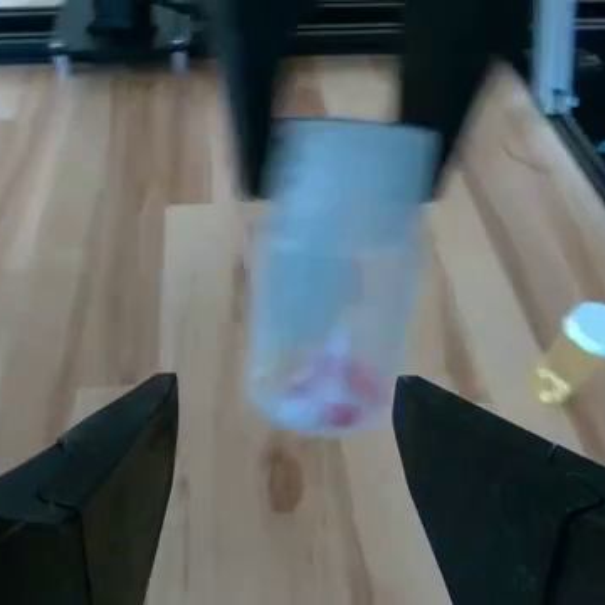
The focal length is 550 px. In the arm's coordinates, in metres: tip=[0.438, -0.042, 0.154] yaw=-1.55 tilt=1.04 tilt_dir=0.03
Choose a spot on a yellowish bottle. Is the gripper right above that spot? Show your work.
Yellowish bottle: at (597, 338)
Spot straight below the gripper: (296, 407)
Gap right in the image: about 0.149 m
Gap up in the image: about 0.092 m
Image right, in the arm's axes = (cos(yaw), sin(yaw)) = (cos(-1.55), sin(-1.55)) = (0.021, -1.000)
Image up, in the arm's axes = (-sin(yaw), cos(yaw)) = (1.000, 0.021)
Move = gap right * image right + gap up * image up = 0.149 * (0.021, -1.000) + 0.092 * (1.000, 0.021) = (0.095, -0.147) m
Goal = tip + move = (0.438, -0.042) + (0.095, -0.147) = (0.533, -0.189) m
Distance to move = sqrt(0.095^2 + (-0.147)^2) = 0.175 m
Lined up (within 0.02 m)? 0.175 >= 0.02, so no
